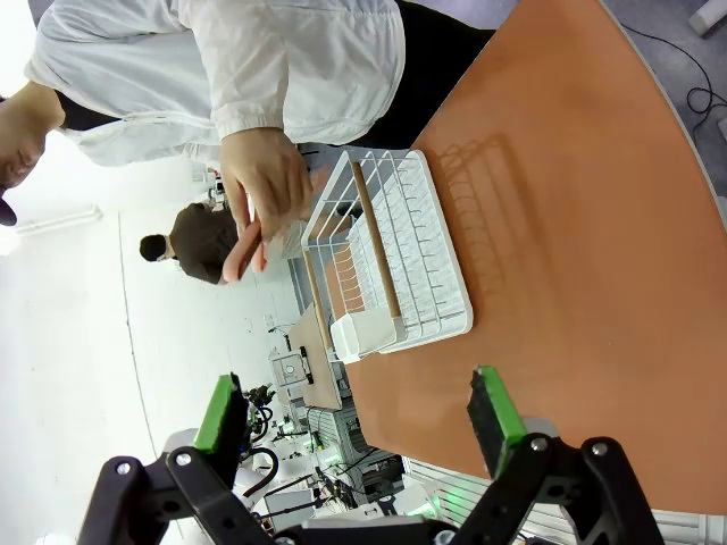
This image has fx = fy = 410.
<question>does point (115,275) sit further than 11000 mm away from the lens
1) No
2) Yes</question>
<answer>1</answer>
<question>Measure how much further back point (410,261) is relative to point (487,156).
1) 572 mm
2) 247 mm
3) 376 mm</question>
<answer>2</answer>
<question>Work out how far point (666,106) is from the camera's viewpoint.
1) 273 mm
2) 594 mm</question>
<answer>1</answer>
